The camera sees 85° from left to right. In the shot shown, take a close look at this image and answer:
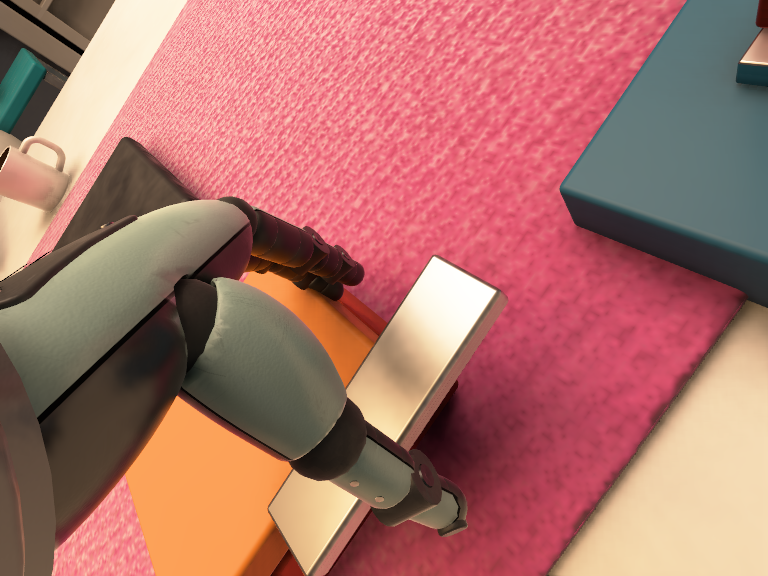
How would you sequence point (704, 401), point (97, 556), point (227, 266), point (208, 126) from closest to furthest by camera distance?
point (227, 266)
point (704, 401)
point (97, 556)
point (208, 126)

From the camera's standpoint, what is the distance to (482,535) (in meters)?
0.171

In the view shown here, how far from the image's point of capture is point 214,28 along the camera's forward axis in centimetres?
54.1

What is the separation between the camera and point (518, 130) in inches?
8.89

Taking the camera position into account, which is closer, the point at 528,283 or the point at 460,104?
the point at 528,283

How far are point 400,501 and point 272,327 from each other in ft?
0.182

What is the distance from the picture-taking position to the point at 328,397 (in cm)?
8.4

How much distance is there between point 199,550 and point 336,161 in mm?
245

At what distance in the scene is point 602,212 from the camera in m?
0.161

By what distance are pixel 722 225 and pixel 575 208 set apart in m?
0.052

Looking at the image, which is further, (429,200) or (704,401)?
(429,200)

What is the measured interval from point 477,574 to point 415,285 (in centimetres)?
12.1

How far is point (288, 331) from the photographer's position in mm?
80

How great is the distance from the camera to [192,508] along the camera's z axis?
17.9 centimetres

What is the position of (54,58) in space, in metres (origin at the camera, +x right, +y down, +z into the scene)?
(-1.703, -1.186, 2.156)

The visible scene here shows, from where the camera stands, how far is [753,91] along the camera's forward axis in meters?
0.139

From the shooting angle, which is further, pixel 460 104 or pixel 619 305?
pixel 460 104

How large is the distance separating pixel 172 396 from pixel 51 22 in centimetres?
292.8

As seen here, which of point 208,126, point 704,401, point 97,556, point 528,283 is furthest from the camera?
point 208,126

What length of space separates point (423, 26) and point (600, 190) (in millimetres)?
215

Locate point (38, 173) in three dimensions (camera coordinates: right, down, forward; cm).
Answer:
(-56.0, -18.6, 67.6)

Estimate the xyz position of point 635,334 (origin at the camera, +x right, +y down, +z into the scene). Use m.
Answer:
(0.099, 0.018, 0.164)

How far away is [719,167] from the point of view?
0.138 metres
